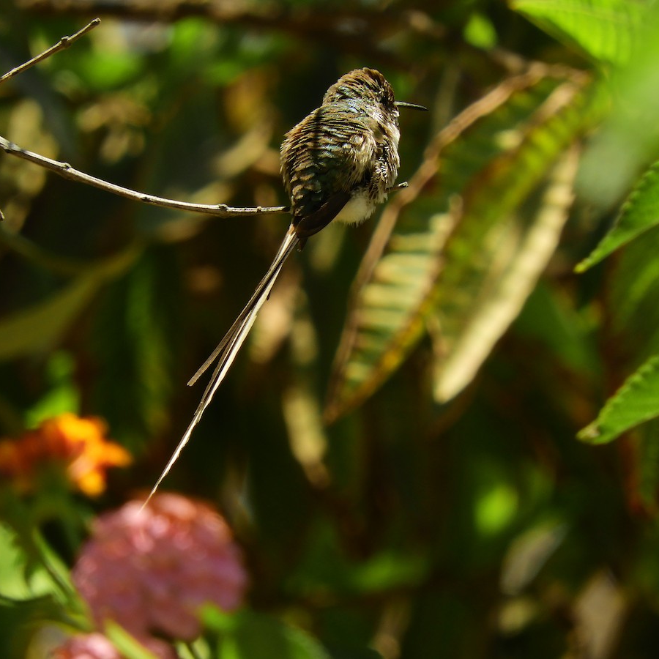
Operator: how wide would u say the pink flower near (159, 567) is
(a) 43 mm (b) 93 mm (c) 29 mm (d) 63 mm
Robot: (a) 43 mm
Operator: Work out how long the sunlit leaf near (450, 222) is.
(a) 116 mm (b) 211 mm
Robot: (a) 116 mm
Operator: Distance of the flower cluster near (60, 451) from the lens?
(a) 483 mm (b) 987 mm (c) 237 mm (d) 116 mm
Robot: (a) 483 mm
